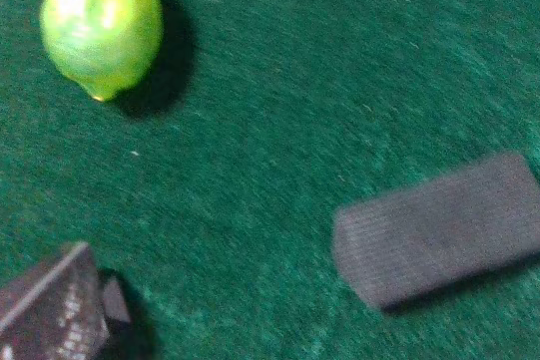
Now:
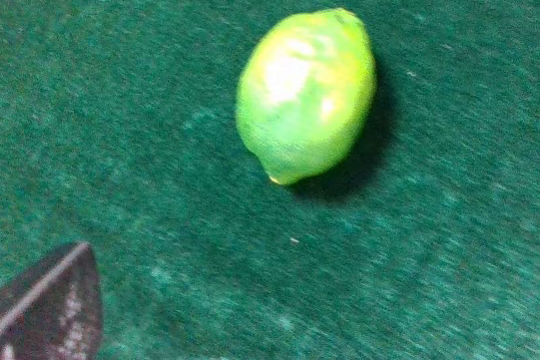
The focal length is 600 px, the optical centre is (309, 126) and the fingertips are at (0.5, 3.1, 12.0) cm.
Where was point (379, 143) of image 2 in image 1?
[186, 56]
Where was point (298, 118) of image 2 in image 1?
[87, 25]
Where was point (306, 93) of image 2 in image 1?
[89, 5]
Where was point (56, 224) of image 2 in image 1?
out of view
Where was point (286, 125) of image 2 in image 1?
[79, 32]
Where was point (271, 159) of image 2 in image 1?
[79, 68]
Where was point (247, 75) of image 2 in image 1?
[43, 10]
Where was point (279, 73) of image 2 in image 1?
out of view
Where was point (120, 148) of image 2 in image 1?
out of view
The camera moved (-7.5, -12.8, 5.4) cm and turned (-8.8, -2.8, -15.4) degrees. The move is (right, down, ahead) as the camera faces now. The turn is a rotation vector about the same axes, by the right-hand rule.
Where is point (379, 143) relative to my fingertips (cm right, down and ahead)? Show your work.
In image 1: (186, 56)
Lens distortion: small
Without the rotation = (186, 56) rotated by (8.8, 2.8, 15.4) degrees = (248, -65)
Shift in y = -65 - 143 = -208 px
Pixels from centre = -65 - 126 = -191 px
Depth = (focal length × move down - pixels from centre × move ahead) / shift = (600 × (-12.8) - (-191) × 5.4) / (-208) = (-7680 - (-1031.4)) / (-208) = -6648.6 / (-208) = 32.0 cm
Right of the camera = (x - centre x) × depth / focal length = (379 - 309) × 32.0 / 600 = 3.7 cm
Down from the camera = (y - centre y) × depth / focal length = (143 - 126) × 32.0 / 600 = 0.9 cm
Offset = (right, down, depth) - fingertips = (3.7, 0.9, 32.0) - (0.5, 3.1, 12.0) = (3.2, -2.2, 20.0) cm
If I closed now, would that point be between the fingertips? no
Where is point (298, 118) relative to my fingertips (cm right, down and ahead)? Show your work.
In image 1: (87, 25)
Lens distortion: small
Without the rotation = (87, 25) rotated by (8.8, 2.8, 15.4) degrees = (158, -124)
Shift in y = -124 - 118 = -242 px
Pixels from centre = -124 - 126 = -250 px
Depth = (focal length × move down - pixels from centre × move ahead) / shift = (600 × (-12.8) - (-250) × 5.4) / (-242) = (-7680 - (-1350)) / (-242) = -6330 / (-242) = 26.2 cm
Right of the camera = (x - centre x) × depth / focal length = (298 - 309) × 26.2 / 600 = -0.5 cm
Down from the camera = (y - centre y) × depth / focal length = (118 - 126) × 26.2 / 600 = -0.3 cm
Offset = (right, down, depth) - fingertips = (-0.5, -0.3, 26.2) - (0.5, 3.1, 12.0) = (-1.0, -3.4, 14.2) cm
If I closed now, would that point be between the fingertips? no
